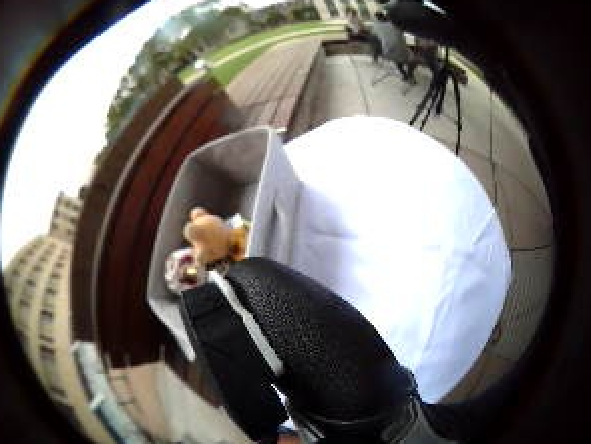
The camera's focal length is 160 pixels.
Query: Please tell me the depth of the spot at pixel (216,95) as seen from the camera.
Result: 103.6 cm or so.
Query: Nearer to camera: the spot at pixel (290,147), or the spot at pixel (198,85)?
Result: The spot at pixel (290,147) is the nearer one.
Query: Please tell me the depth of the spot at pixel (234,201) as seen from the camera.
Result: Its depth is about 39.4 cm.
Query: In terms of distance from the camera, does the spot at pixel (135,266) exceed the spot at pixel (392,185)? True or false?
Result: True.
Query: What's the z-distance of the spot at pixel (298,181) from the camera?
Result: It's roughly 36.0 cm from the lens.
